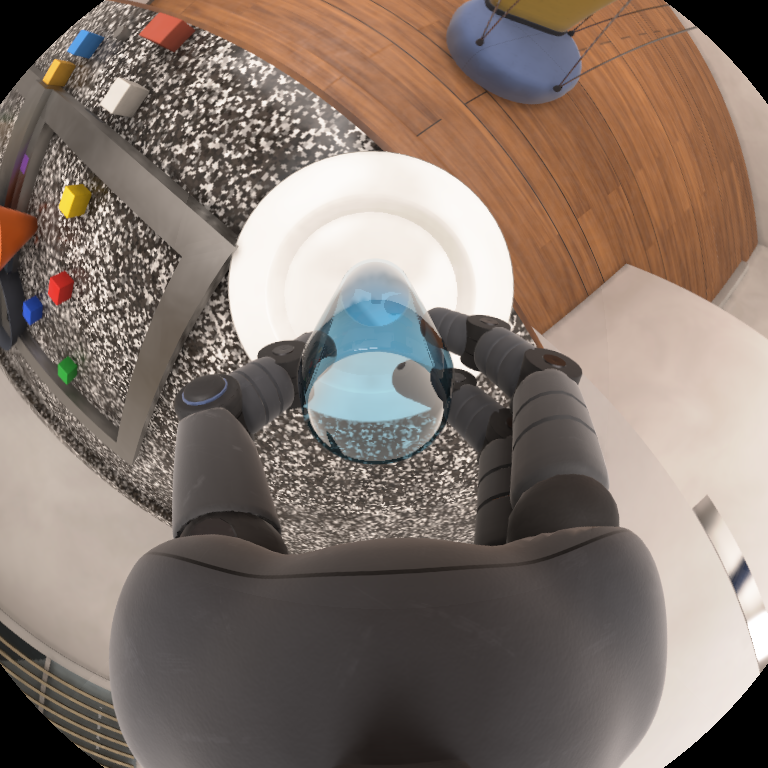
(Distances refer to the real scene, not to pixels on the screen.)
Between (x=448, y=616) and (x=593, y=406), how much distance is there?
684mm

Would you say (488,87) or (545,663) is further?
(488,87)

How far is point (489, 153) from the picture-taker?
2.697 ft

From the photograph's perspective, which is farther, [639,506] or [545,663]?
[639,506]

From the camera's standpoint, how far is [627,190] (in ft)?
2.689

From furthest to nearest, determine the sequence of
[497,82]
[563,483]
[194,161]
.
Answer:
1. [497,82]
2. [194,161]
3. [563,483]

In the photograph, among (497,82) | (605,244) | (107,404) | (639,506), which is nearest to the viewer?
(107,404)

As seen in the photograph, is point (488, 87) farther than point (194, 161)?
Yes

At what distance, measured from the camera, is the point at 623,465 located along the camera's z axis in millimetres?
397

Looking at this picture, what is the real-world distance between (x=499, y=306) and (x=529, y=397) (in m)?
0.191

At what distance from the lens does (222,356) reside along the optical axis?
10.89 inches

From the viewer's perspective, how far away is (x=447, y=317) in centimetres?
13.2

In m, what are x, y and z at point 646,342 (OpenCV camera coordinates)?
(1.028, -0.163, 0.780)

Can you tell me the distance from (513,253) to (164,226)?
1.236 meters

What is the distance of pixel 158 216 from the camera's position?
0.167m

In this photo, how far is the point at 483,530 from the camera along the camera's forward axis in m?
0.074

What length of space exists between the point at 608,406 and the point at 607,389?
1.594ft

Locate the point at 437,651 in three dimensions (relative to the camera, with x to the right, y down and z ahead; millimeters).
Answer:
(5, 24, 18)

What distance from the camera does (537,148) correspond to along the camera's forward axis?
785mm

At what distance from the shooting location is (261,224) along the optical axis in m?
0.194

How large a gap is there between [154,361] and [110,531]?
3.195 ft

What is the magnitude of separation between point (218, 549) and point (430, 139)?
4.076 ft

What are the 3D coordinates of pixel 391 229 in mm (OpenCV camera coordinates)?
(6, -128, 214)
